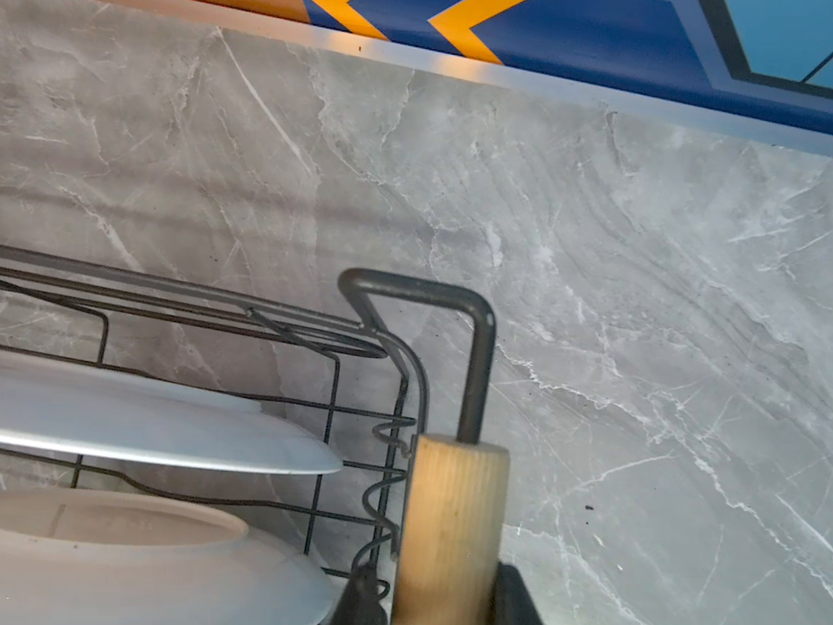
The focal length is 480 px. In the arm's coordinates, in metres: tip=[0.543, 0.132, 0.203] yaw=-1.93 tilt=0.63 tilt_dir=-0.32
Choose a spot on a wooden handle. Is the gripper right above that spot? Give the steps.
Wooden handle: pixel (454, 487)
Where the gripper would land: (439, 589)
Error right in the picture ≈ 0.003 m
Error up in the picture ≈ 0.020 m
Picture right, in the arm's axes = (cos(yaw), sin(yaw)) = (cos(-1.93), sin(-1.93)) = (-0.352, -0.936)
Picture up, in the arm's axes = (-sin(yaw), cos(yaw)) = (0.936, -0.352)
Move = error right × picture right + error up × picture up = 0.003 × (-0.352, -0.936) + 0.020 × (0.936, -0.352) = (0.018, -0.010) m
Target = tip + move = (0.543, 0.132) + (0.018, -0.010) = (0.561, 0.122) m
Distance to move = √(0.018² + (-0.010)²) = 0.021 m
Lined up (within 0.02 m)? 0.021 ≥ 0.02, so no
